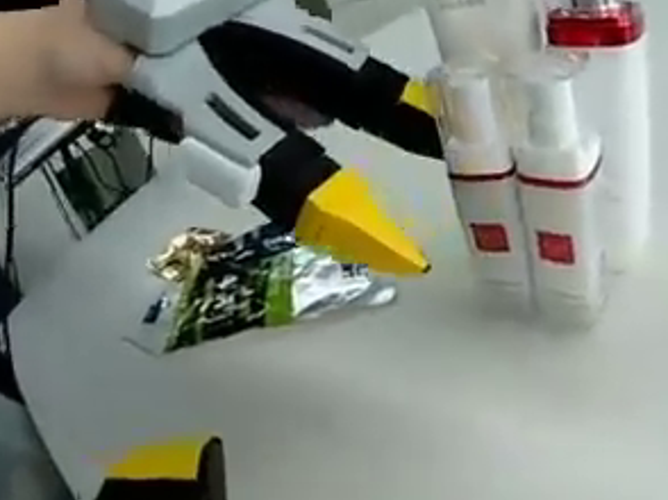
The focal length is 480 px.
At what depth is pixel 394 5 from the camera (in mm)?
2525

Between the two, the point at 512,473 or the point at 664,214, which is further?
the point at 664,214

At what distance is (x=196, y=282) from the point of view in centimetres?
35.2

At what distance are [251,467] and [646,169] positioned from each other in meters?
0.227

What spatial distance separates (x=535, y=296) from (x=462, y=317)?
45 millimetres

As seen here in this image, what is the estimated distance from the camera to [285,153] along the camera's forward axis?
0.540ft

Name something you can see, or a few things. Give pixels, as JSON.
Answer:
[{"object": "red band", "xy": [596, 28]}]

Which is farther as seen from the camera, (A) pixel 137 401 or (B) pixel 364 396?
(A) pixel 137 401

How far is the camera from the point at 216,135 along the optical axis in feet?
0.526

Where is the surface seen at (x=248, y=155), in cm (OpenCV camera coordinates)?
(-3.0, -3.1, 16.1)

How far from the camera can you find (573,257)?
0.544 feet

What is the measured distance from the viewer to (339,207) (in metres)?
0.162

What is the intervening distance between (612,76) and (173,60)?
166mm

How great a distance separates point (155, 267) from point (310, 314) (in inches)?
7.88

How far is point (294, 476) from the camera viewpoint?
0.644 feet

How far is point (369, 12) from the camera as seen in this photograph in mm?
2678

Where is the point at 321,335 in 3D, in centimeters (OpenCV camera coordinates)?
(-0.8, 4.6, 25.9)
